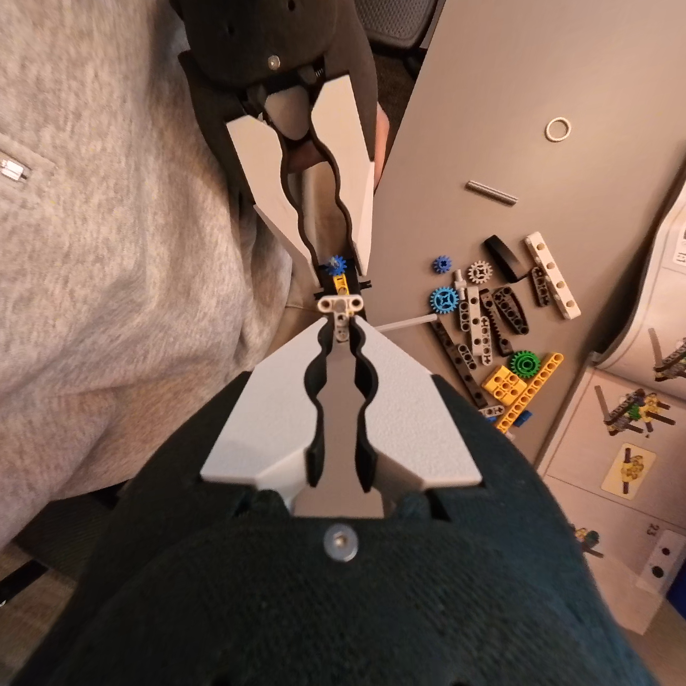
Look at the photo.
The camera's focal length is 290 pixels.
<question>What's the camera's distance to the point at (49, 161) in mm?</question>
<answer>Approximately 127 mm</answer>
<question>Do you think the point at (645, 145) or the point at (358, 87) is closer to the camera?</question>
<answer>The point at (358, 87)</answer>
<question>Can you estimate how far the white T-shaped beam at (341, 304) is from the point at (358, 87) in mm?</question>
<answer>Approximately 111 mm</answer>
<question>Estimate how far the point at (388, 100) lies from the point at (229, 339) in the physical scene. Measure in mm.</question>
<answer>Approximately 232 mm</answer>
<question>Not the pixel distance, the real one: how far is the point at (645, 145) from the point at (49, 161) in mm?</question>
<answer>Approximately 362 mm</answer>
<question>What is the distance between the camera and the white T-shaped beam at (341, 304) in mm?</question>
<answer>Approximately 147 mm</answer>
